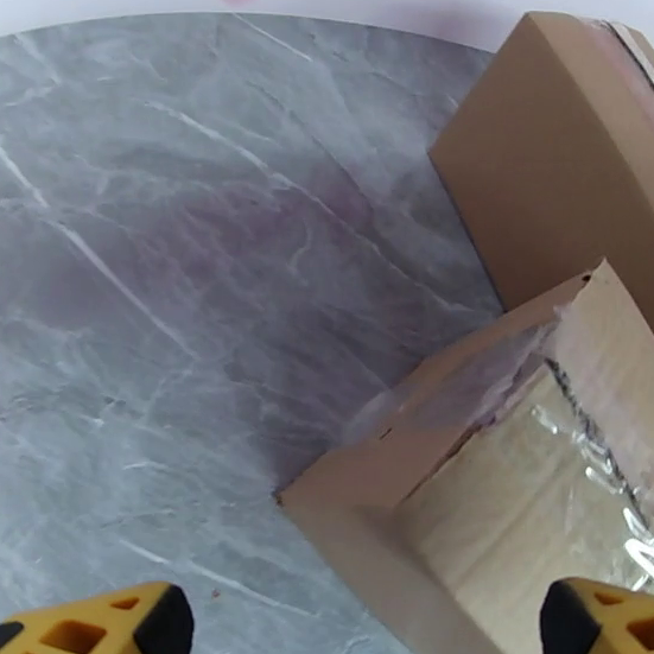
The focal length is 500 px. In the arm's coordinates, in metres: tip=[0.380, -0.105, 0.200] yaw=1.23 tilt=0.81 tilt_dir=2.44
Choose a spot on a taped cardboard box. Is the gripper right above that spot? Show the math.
Taped cardboard box: pixel (575, 158)
Spot straight below the gripper: (254, 532)
Error right in the image: about 0.141 m
Error up in the image: about 0.197 m
Image right, in the arm's axes = (cos(yaw), sin(yaw)) = (cos(1.23), sin(1.23)) = (0.334, 0.942)
Image up, in the arm's axes = (-sin(yaw), cos(yaw)) = (-0.942, 0.334)
Move = error right * image right + error up * image up = 0.141 * (0.334, 0.942) + 0.197 * (-0.942, 0.334) = (-0.138, 0.199) m
Target = tip + move = (0.380, -0.105) + (-0.138, 0.199) = (0.242, 0.094) m
Length of the move = sqrt((-0.138)^2 + 0.199^2) = 0.242 m
Lined up (within 0.02 m)? 0.242 >= 0.02, so no
